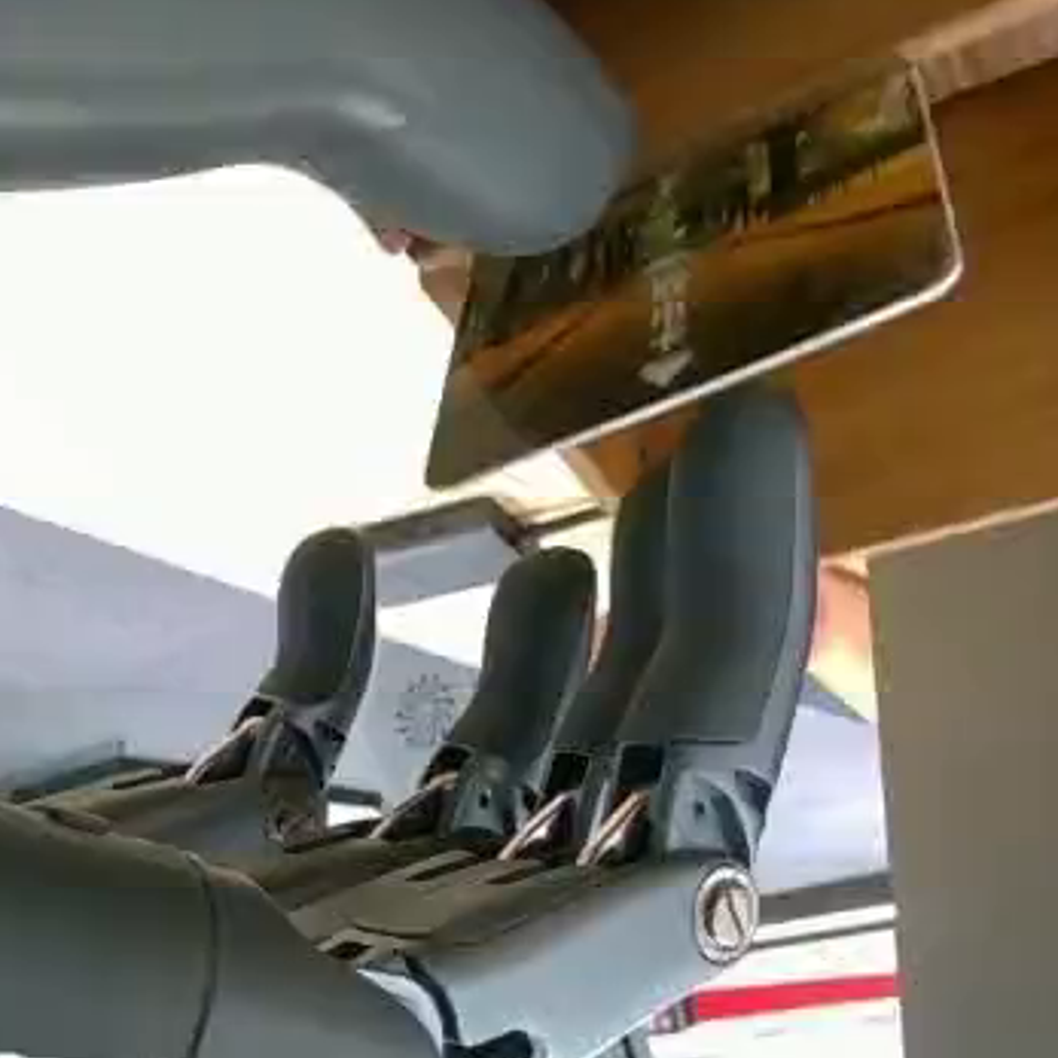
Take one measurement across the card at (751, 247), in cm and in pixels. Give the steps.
Physical size ~ 5.5 cm
Endpoints: (447, 384), (940, 163)
Size in the image = sqrt((940 - 447)**2 + (384 - 163)**2) = 540 px
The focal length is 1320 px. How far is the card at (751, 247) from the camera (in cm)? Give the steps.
Distance from the camera = focal length * physical size / size in the image = 1320 * 5.5 / 540 = 13.4 cm
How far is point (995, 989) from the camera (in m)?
0.288
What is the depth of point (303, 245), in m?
0.331
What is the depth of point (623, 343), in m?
0.130
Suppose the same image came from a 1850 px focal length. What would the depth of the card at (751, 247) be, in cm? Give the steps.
Distance from the camera = focal length * physical size / size in the image = 1850 * 5.5 / 540 = 18.8 cm
